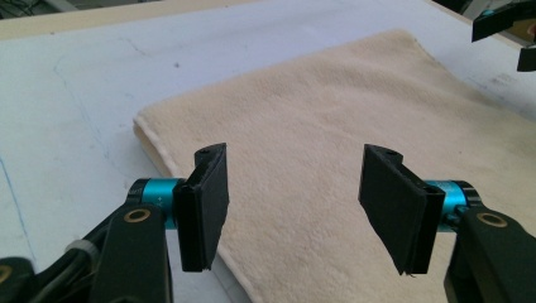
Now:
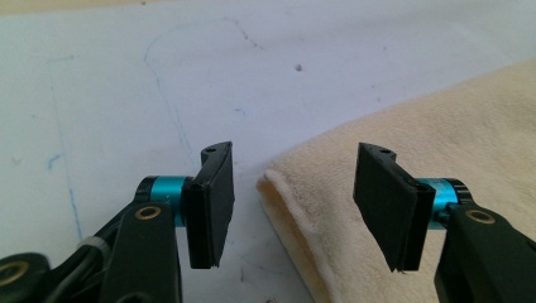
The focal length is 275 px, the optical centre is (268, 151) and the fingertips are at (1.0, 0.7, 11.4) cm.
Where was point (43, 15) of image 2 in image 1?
out of view
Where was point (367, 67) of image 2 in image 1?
[230, 59]
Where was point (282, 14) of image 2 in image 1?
[167, 31]
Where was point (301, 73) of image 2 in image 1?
[178, 68]
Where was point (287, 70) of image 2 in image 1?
[168, 67]
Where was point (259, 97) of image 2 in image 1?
[145, 86]
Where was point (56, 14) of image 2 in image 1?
out of view
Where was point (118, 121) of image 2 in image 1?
[33, 109]
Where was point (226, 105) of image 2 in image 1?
[119, 92]
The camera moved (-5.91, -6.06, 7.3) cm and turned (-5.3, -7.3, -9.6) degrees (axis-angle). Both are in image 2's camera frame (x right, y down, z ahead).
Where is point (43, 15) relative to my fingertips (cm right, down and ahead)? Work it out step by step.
In image 1: out of view, so can't triangulate
Depth ≈ 17.4 cm
Right of the camera = (x - centre x) · depth / focal length = (43 - 268) · 17.4 / 275 = -14.2 cm
Down from the camera = (y - centre y) · depth / focal length = (15 - 151) · 17.4 / 275 = -8.6 cm
From the fingertips = (right, down, depth) - fingertips = (-14.2, -8.6, 17.4) - (1.0, 0.7, 11.4) = (-15.2, -9.3, 6.0) cm
Between the fingers? no
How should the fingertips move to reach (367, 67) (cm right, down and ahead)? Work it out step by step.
In image 1: (230, 59)
Lens distortion: small
Corrected for the turn = (230, 59) rotated by (5.3, 7.3, 9.6) degrees = (283, 28)
Parallax in x = 283 - 367 = -84 px
Pixels from centre = 283 - 268 = 15 px
Depth = (focal length · move right - pixels from centre · move ahead) / parallax = (275 · (-5.91) - 15 · 7.3) / (-84) = (-1625.25 - 109.5) / (-84) = -1734.75 / (-84) = 20.7 cm
Right of the camera = (x - centre x) · depth / focal length = (367 - 268) · 20.7 / 275 = 7.5 cm
Down from the camera = (y - centre y) · depth / focal length = (67 - 151) · 20.7 / 275 = -6.3 cm
From the fingertips = (right, down, depth) - fingertips = (7.5, -6.3, 20.7) - (1.0, 0.7, 11.4) = (6.5, -7.0, 9.3) cm
Between the fingers? no
